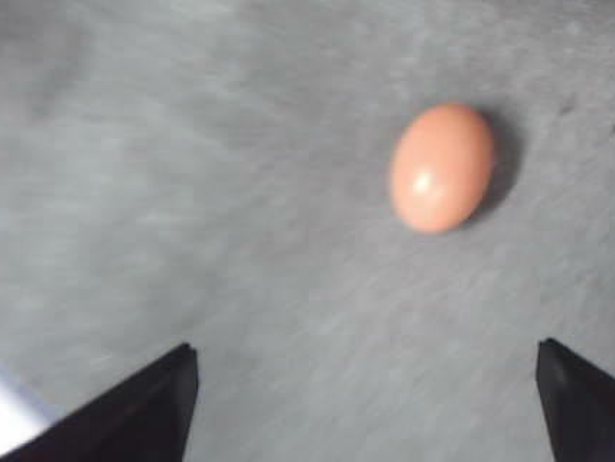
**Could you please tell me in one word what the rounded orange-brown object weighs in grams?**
Unknown

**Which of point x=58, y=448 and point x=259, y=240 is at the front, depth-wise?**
point x=58, y=448

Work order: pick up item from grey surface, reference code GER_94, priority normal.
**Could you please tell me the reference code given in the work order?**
GER_94

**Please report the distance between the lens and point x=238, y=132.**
367 millimeters

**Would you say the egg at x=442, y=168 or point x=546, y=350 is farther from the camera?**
the egg at x=442, y=168

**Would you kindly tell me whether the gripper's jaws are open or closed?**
Open, spread apart

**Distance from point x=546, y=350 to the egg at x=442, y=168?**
166 millimeters

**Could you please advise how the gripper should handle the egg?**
Gently, with a light grip

